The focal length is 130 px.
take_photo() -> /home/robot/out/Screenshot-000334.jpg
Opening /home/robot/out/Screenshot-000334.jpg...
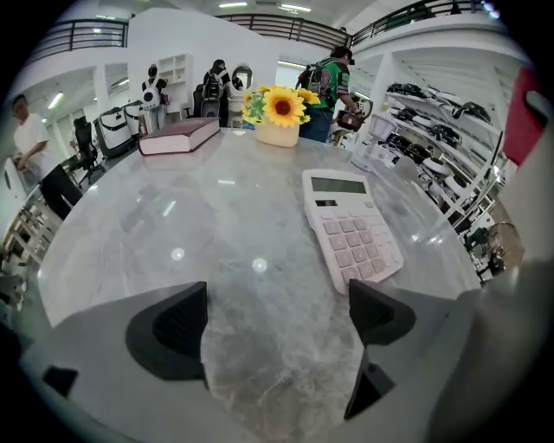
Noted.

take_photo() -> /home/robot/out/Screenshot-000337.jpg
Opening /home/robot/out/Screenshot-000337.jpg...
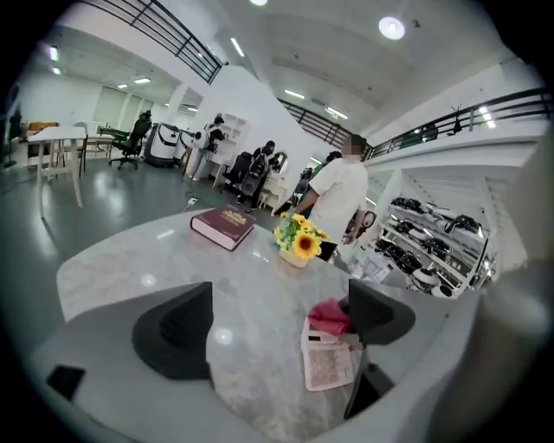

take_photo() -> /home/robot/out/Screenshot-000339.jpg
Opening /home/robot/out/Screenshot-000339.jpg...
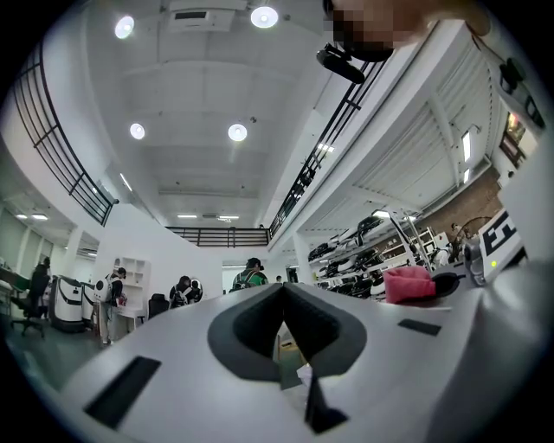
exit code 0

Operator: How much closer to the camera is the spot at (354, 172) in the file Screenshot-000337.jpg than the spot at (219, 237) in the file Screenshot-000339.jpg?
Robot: 372.7 centimeters
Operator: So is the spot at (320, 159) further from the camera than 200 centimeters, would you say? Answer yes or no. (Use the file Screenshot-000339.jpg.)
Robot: yes
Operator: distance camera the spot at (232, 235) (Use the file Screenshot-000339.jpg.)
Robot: ~479.0 centimeters
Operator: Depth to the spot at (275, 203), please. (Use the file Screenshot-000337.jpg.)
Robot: ~332.5 centimeters
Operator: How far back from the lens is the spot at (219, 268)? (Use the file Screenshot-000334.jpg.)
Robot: ~10.6 centimeters
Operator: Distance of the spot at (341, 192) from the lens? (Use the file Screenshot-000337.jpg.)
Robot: ~86.8 centimeters
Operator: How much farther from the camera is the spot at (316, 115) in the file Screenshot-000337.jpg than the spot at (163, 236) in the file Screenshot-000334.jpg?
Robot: 358.6 centimeters
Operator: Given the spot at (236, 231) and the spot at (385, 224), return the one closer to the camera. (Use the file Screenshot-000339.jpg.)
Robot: the spot at (385, 224)
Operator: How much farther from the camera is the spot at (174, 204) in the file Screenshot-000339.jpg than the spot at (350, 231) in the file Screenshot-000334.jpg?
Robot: 501.1 centimeters
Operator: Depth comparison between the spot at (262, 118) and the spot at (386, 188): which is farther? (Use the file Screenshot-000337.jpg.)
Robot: the spot at (262, 118)
